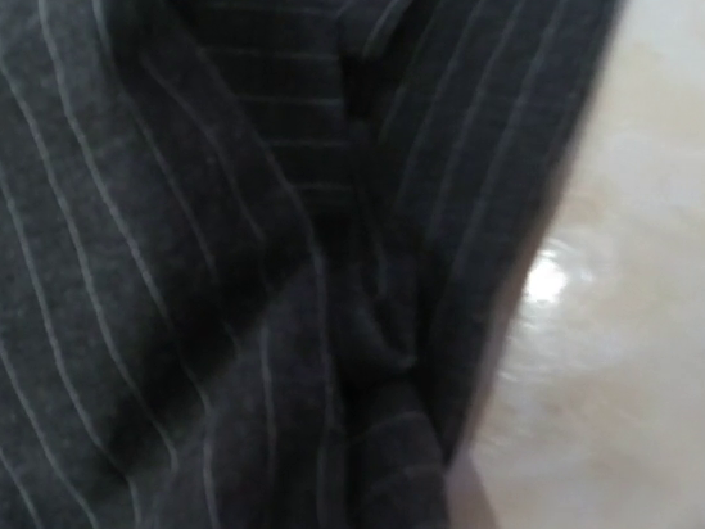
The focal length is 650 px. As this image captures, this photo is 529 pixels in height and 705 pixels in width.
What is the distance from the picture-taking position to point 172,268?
0.119 m

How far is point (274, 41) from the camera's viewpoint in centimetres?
15.9

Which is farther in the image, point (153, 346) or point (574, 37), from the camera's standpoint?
point (574, 37)

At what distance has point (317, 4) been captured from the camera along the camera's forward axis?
16.5 cm

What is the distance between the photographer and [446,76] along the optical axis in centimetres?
16.6

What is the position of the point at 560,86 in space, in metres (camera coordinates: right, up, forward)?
(0.050, 0.043, 0.151)

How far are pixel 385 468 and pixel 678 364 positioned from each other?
0.226 feet

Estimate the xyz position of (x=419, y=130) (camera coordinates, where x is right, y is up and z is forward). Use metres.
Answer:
(0.017, 0.034, 0.165)

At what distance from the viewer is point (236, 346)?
0.133m

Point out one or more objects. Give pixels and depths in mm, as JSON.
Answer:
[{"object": "cloth", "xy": [179, 290], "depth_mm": 120}]

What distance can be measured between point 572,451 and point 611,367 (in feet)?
0.068

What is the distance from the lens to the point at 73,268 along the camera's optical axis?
4.63 inches

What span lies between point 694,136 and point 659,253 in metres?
0.030

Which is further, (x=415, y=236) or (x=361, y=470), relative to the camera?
(x=415, y=236)

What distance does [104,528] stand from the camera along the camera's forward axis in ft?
0.421

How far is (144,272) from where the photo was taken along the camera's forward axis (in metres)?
0.117

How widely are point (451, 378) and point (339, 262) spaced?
0.036 m
